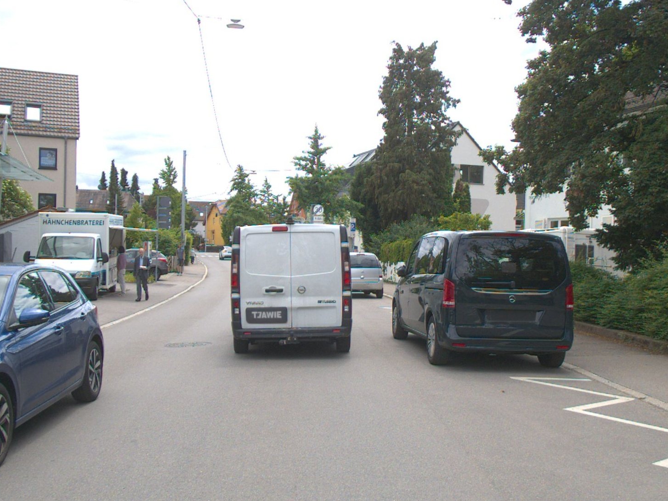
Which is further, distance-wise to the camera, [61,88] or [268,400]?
[61,88]

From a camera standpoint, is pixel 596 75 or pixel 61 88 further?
pixel 61 88

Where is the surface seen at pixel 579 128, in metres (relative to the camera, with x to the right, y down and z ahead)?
(5.37, -2.55, 16.27)

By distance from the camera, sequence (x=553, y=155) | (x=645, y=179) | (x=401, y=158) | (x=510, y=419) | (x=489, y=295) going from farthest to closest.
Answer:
(x=401, y=158)
(x=553, y=155)
(x=645, y=179)
(x=489, y=295)
(x=510, y=419)

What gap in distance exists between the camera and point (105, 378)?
8208mm

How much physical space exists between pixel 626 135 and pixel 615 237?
7.31 feet

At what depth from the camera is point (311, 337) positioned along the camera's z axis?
417 inches

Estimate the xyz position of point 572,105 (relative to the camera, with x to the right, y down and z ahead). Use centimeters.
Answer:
(488, -283, 1521)

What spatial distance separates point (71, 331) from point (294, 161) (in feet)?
117

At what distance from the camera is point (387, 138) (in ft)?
148

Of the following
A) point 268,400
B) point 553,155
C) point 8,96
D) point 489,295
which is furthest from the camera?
point 8,96

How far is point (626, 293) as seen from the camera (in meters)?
14.2

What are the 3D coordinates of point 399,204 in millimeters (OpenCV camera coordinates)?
(4033, -2680, 45842)

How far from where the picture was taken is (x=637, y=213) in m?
13.7

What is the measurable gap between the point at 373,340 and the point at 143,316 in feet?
27.9

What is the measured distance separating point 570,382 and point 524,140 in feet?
29.7

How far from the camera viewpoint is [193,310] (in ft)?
69.6

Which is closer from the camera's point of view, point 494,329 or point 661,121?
point 494,329

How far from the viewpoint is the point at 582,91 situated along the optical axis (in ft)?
49.6

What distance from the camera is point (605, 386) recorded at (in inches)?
352

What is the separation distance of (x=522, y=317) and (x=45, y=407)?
619 cm

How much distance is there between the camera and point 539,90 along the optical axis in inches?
600

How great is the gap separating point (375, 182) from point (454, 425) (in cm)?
4012
